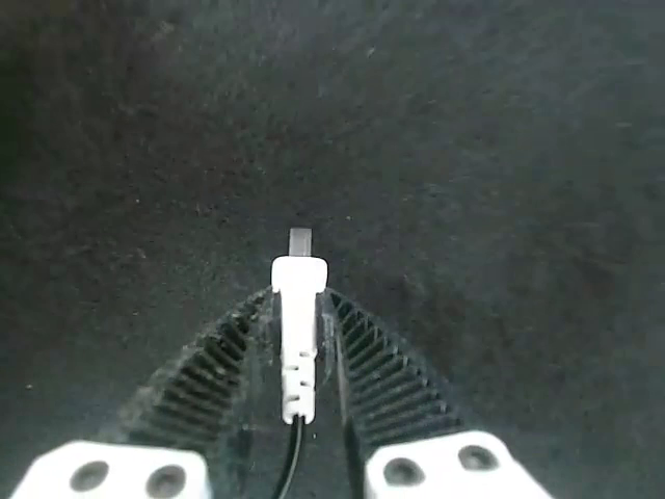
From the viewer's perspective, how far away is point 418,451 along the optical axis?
7.7 centimetres

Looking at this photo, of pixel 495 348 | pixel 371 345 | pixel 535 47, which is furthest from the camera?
pixel 495 348

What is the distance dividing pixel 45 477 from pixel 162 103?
9.5 cm

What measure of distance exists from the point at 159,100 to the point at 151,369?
0.084 meters

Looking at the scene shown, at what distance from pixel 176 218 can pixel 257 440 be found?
0.080 metres

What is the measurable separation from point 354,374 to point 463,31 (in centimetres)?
9.5

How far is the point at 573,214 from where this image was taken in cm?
14.4

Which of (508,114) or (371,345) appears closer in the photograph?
(371,345)

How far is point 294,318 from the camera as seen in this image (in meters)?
0.123

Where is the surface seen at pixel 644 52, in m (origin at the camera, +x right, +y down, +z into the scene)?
(0.089, -0.053, 0.132)

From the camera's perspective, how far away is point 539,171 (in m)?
0.140

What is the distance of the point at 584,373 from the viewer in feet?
0.522

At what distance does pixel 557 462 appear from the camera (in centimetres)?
16.8

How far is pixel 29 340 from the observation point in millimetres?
148

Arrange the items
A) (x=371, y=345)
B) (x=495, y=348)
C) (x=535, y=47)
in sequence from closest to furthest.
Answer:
(x=371, y=345)
(x=535, y=47)
(x=495, y=348)

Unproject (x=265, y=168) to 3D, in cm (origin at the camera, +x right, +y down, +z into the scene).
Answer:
(-1.8, -2.1, 13.6)

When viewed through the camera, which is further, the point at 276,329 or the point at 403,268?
the point at 403,268

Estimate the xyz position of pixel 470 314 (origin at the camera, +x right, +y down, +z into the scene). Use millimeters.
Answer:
(46, 23, 151)

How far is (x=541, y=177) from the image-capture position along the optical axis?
0.140 m

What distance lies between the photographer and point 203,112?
13.2cm

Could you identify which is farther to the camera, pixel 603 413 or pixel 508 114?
pixel 603 413

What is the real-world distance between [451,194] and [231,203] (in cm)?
6.5

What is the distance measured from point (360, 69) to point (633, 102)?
7.9cm
